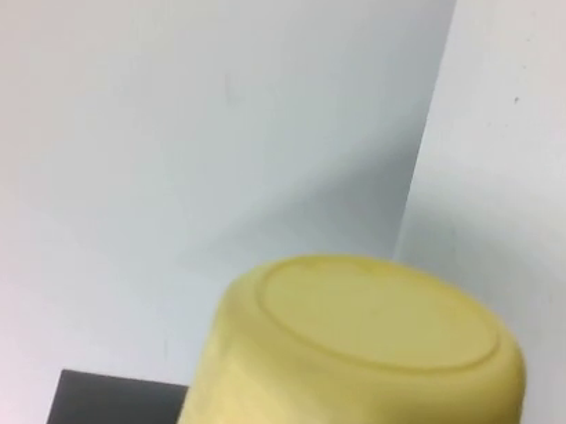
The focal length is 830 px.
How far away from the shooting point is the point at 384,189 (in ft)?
4.330

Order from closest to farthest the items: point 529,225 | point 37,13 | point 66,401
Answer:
point 529,225, point 66,401, point 37,13

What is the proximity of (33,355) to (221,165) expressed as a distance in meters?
0.416

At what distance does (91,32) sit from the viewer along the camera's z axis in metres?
1.223

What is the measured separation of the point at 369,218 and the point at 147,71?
410 mm

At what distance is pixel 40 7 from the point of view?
1.205 m

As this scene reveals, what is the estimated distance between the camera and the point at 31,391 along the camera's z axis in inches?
50.99

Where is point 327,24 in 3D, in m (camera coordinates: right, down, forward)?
(0.067, -0.280, 1.268)

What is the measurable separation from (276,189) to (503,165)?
1.541 feet

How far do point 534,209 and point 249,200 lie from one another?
570 mm

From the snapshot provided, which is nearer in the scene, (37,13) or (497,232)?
(497,232)

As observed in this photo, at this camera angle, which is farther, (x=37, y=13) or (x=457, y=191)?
(x=37, y=13)

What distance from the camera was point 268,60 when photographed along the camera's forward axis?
1267mm

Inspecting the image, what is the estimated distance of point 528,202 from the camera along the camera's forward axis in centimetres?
82.9

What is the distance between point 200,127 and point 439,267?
1.481 feet

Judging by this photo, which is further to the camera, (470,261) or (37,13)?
(37,13)

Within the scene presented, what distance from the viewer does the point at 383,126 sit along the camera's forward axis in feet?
4.274

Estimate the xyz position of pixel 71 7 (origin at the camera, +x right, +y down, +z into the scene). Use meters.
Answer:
(-0.302, -0.291, 1.213)

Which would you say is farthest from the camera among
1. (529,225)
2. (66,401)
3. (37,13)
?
(37,13)

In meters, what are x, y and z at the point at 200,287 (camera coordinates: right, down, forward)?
(-0.130, 0.120, 1.310)

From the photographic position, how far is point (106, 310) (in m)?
1.295

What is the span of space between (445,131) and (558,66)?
0.869 ft

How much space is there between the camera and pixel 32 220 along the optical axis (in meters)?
1.252
